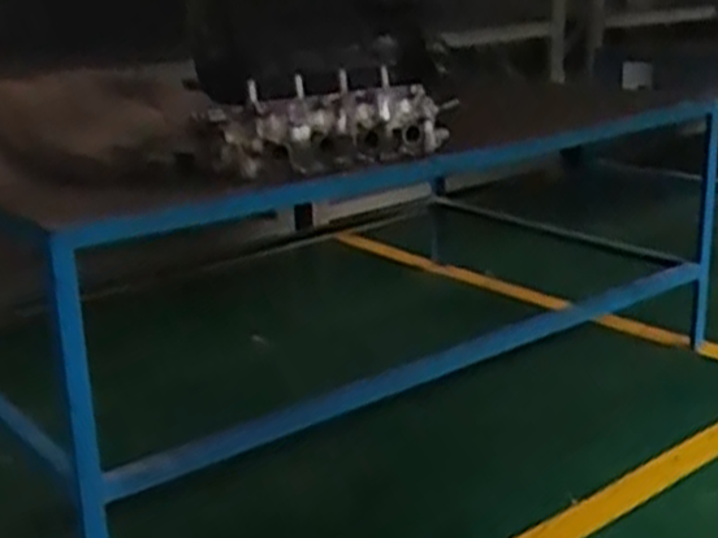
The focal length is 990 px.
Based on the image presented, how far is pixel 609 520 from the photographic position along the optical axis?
187.3cm

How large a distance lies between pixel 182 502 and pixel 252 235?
118.3 cm

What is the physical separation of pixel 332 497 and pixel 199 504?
0.247 m

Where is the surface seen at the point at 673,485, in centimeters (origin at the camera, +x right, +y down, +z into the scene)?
(62.4, 43.0, 196.6)

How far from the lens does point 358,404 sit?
6.064 feet

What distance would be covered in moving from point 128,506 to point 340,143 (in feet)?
2.295

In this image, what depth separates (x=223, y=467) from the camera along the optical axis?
5.474 ft

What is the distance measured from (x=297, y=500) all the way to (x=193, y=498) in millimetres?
198

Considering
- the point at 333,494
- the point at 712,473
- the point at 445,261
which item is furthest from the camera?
the point at 445,261

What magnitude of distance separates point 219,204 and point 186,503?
1.711 feet

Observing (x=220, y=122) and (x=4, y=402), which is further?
(x=4, y=402)

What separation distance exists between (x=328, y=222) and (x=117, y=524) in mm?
1271

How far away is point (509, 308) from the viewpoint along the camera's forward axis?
9.018 feet

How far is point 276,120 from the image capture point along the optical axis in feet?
5.242

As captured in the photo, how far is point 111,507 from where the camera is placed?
1.643 metres

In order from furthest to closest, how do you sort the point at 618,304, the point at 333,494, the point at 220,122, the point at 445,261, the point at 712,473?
the point at 445,261, the point at 618,304, the point at 712,473, the point at 333,494, the point at 220,122

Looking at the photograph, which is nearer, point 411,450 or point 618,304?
point 411,450

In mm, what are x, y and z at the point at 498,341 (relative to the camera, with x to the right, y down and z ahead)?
(294, 152, 2083)

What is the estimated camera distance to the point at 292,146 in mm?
1641

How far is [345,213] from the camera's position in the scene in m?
2.780

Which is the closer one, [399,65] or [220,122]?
[220,122]

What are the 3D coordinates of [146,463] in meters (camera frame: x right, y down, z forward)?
(-0.350, 0.320, 1.637)

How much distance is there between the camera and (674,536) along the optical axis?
1.783 meters
